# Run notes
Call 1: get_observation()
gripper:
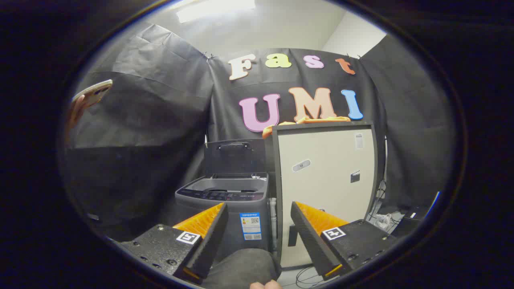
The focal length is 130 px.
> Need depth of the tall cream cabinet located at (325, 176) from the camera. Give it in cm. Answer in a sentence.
The depth of the tall cream cabinet located at (325, 176) is 34.4 cm.
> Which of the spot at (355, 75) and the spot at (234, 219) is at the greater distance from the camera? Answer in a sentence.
Looking at the spot at (355, 75) and the spot at (234, 219), the one further back is the spot at (355, 75).
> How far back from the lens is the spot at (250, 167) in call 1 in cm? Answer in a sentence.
Looking through the camera, the spot at (250, 167) in call 1 is about 66.6 cm away.
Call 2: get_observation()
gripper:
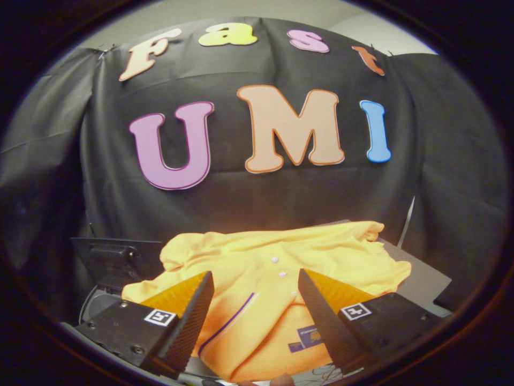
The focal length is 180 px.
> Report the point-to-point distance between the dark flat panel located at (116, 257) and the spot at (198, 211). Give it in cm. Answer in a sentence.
The straight-line distance between the dark flat panel located at (116, 257) and the spot at (198, 211) is 30.6 cm.
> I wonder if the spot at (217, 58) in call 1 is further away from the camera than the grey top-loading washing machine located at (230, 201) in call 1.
Yep.
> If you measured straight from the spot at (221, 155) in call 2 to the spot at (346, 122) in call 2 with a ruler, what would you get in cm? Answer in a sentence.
distance from the spot at (221, 155) in call 2 to the spot at (346, 122) in call 2 is roughly 41.9 cm
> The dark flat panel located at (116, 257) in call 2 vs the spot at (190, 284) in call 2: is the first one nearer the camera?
Nope.
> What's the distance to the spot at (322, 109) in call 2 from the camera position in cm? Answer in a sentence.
The spot at (322, 109) in call 2 is at a depth of 45.6 cm.
